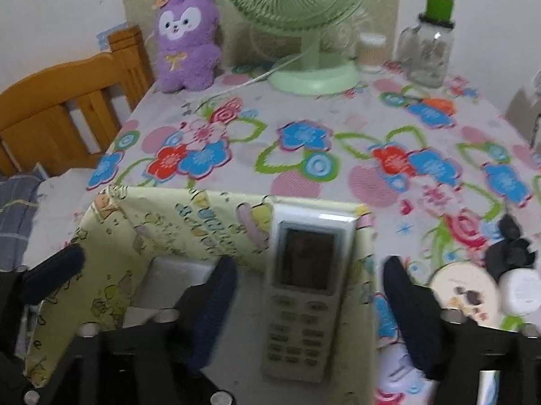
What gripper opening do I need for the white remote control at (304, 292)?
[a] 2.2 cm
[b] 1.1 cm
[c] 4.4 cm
[c]
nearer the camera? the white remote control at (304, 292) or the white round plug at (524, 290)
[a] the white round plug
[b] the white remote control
[b]
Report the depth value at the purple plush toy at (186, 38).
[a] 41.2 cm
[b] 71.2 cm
[a]
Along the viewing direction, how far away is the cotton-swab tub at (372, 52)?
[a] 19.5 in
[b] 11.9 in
[a]
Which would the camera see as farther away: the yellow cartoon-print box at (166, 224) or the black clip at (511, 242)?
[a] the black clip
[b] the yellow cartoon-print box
[a]
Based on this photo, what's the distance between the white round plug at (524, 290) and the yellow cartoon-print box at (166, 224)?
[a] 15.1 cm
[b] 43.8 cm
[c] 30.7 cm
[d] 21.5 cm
[c]
